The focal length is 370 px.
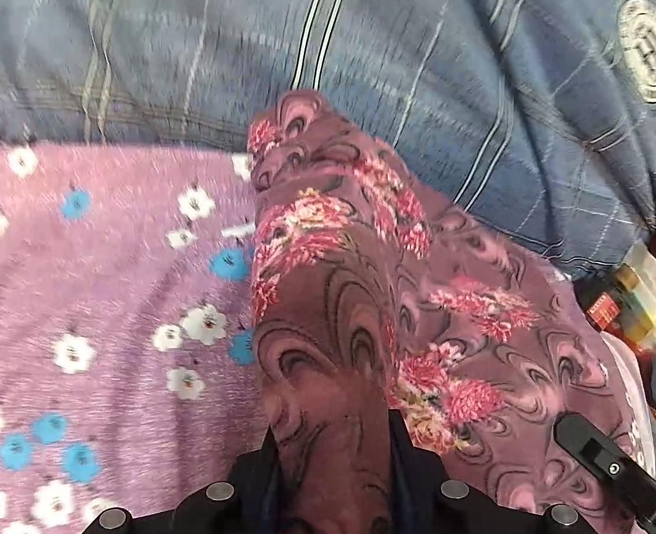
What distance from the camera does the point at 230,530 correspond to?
58 millimetres

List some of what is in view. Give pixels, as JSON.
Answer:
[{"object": "purple flowered bedsheet", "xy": [34, 325]}, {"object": "blue plaid pillow", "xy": [332, 40]}, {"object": "floral maroon garment", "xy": [332, 290]}]

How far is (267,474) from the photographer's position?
0.249ft

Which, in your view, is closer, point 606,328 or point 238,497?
point 238,497

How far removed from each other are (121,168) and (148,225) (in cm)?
6.7

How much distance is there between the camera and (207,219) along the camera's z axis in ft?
0.833

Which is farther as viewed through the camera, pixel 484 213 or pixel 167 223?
pixel 484 213

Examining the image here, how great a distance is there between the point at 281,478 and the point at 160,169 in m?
0.256

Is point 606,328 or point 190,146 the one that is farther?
point 606,328

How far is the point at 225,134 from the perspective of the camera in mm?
273

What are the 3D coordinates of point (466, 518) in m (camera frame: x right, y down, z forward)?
(0.027, 0.048, 0.055)

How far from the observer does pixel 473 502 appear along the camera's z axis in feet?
0.198

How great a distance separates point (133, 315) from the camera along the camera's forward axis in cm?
20.0

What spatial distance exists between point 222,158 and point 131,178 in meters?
0.076

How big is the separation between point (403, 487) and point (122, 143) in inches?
11.84

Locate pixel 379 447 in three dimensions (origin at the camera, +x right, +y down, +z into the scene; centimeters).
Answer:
(1.4, 4.7, 8.7)

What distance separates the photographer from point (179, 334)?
20.4 centimetres

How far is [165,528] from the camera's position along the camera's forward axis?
57 mm
